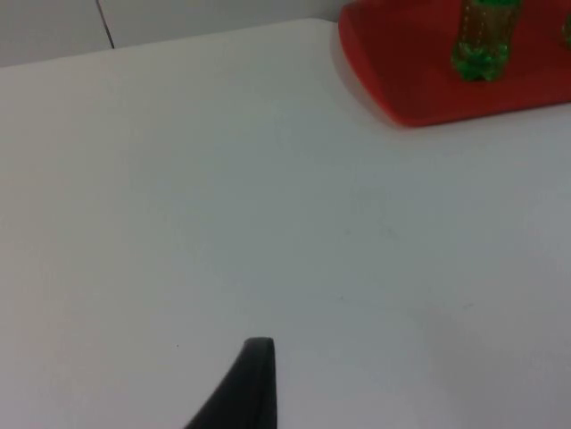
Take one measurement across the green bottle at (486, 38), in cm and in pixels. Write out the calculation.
Physical size ≈ 5.6 cm
Edge pixels: (458, 33), (509, 43)
Apparent size = √((509 - 458)² + (43 - 33)²) = 52 px
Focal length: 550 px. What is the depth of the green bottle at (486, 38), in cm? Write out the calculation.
Depth = focal length × physical size / apparent size = 550 × 5.6 / 52 = 59.2 cm
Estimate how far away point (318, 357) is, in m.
0.433
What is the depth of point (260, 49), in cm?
71.5
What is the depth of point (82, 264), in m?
0.503
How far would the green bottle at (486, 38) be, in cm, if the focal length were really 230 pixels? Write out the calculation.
Depth = focal length × physical size / apparent size = 230 × 5.6 / 52 = 24.8 cm
